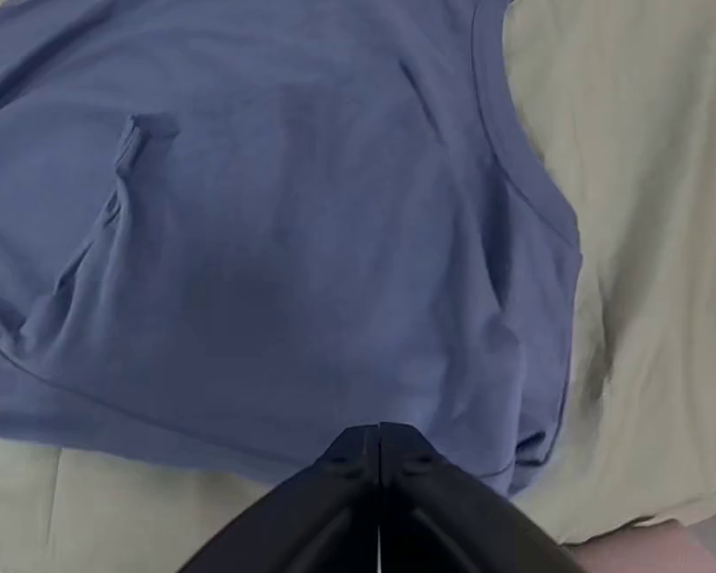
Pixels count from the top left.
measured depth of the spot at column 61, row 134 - 26 centimeters
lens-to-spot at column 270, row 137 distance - 25 centimeters
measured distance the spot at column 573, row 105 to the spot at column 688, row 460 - 18 centimeters
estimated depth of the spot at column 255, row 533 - 7 centimeters
